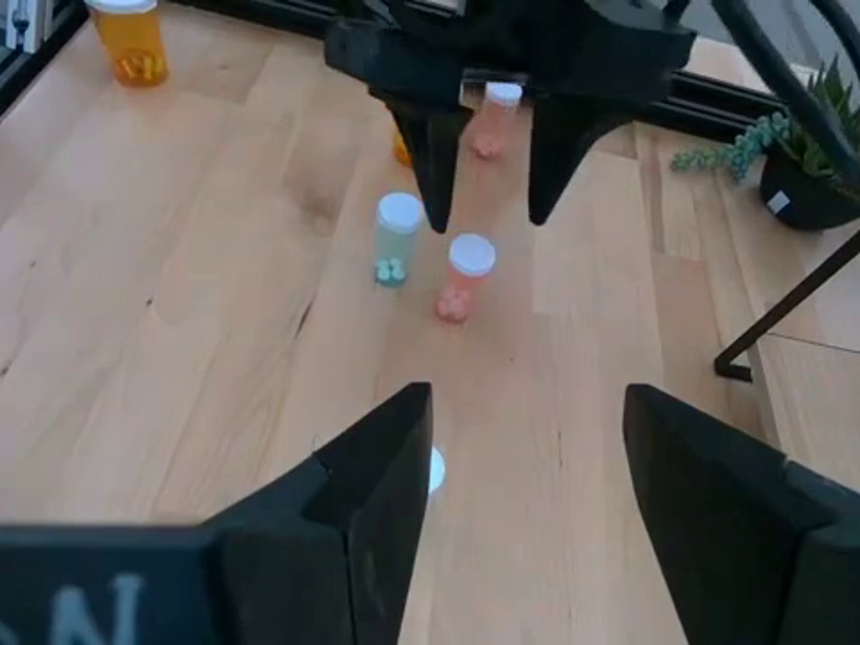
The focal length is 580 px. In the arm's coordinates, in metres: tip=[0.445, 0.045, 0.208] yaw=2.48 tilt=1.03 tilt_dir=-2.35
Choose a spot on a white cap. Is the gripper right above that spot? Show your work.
White cap: pixel (472, 249)
Where the gripper would land: (404, 627)
Gap right in the image ≈ 0.016 m
Gap up in the image ≈ 0.184 m
Image right, in the arm's axes = (cos(yaw), sin(yaw)) = (cos(2.48), sin(2.48)) = (-0.789, 0.614)
Image up, in the arm's axes = (-sin(yaw), cos(yaw)) = (-0.614, -0.789)
Move = gap right × image right + gap up × image up = 0.016 × (-0.789, 0.614) + 0.184 × (-0.614, -0.789) = (-0.126, -0.135) m
Target = tip + move = (0.445, 0.045) + (-0.126, -0.135) = (0.319, -0.090) m
Length of the move = √((-0.126)² + (-0.135)²) = 0.185 m
Lined up (within 0.02 m)? 0.185 ≥ 0.02, so no
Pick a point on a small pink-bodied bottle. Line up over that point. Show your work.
Small pink-bodied bottle: pixel (493, 119)
Where the gripper would land: (404, 627)
Gap right in the image ≈ 0.035 m
Gap up in the image ≈ 0.343 m
Image right, in the arm's axes = (cos(yaw), sin(yaw)) = (cos(2.48), sin(2.48)) = (-0.789, 0.614)
Image up, in the arm's axes = (-sin(yaw), cos(yaw)) = (-0.614, -0.789)
Move = gap right × image right + gap up × image up = 0.035 × (-0.789, 0.614) + 0.343 × (-0.614, -0.789) = (-0.238, -0.249) m
Target = tip + move = (0.445, 0.045) + (-0.238, -0.249) = (0.207, -0.204) m
Length of the move = √((-0.238)² + (-0.249)²) = 0.344 m
Already lined up (within 0.02 m)? 0.344 ≥ 0.02, so no
